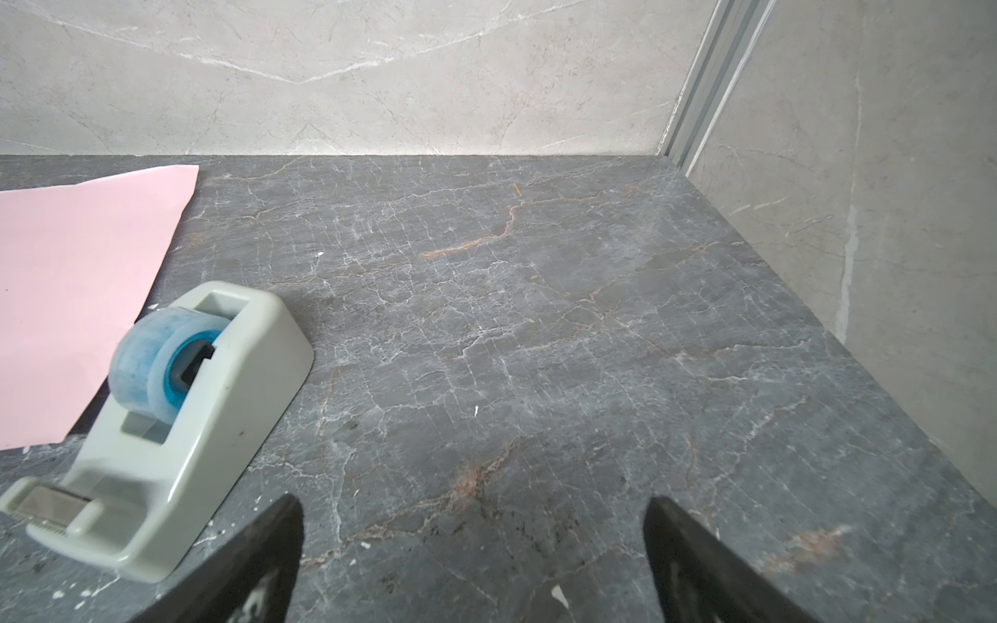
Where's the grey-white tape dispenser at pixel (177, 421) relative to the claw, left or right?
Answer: That's left.
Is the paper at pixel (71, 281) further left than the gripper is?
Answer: Yes
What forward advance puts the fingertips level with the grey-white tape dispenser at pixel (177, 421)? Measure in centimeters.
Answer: 5.0 centimeters from the fingertips.
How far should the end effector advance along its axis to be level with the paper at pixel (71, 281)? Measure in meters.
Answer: Approx. 0.172 meters.
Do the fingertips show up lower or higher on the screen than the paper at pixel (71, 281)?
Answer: In the photo, the fingertips appear lower than the paper at pixel (71, 281).
